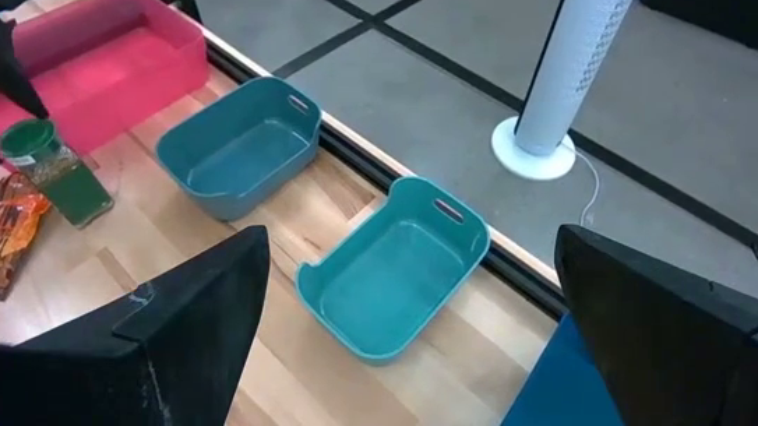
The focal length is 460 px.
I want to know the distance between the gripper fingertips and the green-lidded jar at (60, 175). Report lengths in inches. approximately 16.4 inches
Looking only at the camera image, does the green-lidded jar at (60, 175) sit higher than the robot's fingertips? yes
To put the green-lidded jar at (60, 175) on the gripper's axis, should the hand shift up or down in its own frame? down
